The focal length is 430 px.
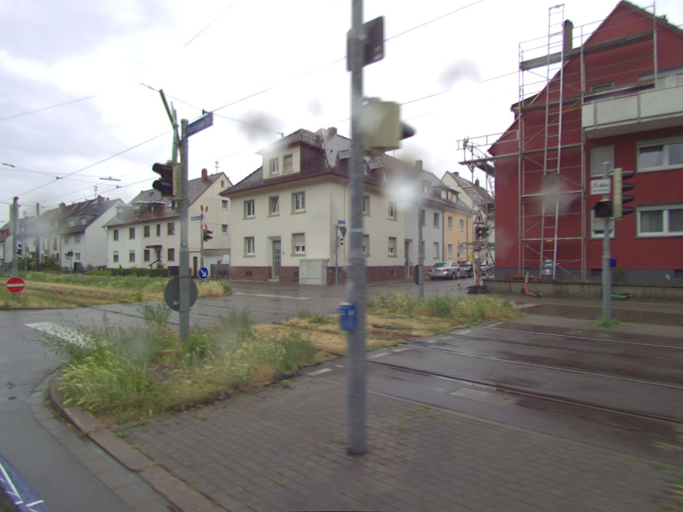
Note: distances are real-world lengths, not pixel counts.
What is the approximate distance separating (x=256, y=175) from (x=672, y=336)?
97.0ft

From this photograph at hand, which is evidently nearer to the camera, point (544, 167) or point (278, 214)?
point (544, 167)

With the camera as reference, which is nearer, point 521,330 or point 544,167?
point 521,330

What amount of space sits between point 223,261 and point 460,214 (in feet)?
80.9

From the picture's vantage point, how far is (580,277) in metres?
19.0

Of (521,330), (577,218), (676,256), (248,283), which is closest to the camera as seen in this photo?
(521,330)

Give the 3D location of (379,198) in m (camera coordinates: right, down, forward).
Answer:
(2.80, -4.17, 31.65)

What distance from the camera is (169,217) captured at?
4622cm

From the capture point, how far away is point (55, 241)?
72.2 metres

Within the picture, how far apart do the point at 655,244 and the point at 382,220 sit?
57.4 feet

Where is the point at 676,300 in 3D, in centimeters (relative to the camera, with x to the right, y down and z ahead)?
(1195, 153, 1531)

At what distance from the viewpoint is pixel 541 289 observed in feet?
60.1

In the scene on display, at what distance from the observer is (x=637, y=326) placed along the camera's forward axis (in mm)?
9525

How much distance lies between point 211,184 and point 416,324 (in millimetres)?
42221

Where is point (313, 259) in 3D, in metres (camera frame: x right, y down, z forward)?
(-1.86, 0.23, 27.69)

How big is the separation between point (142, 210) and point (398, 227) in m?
35.0

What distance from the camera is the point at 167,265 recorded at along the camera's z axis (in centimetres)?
4708

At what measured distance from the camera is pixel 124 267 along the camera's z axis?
5399 centimetres

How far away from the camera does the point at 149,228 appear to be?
4976 centimetres

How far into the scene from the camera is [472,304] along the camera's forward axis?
11329 mm

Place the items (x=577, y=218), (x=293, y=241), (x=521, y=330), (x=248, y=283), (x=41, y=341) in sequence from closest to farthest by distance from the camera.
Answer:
(x=41, y=341)
(x=521, y=330)
(x=577, y=218)
(x=293, y=241)
(x=248, y=283)

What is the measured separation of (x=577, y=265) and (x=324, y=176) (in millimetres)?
14575

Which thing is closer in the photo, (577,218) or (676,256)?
(676,256)
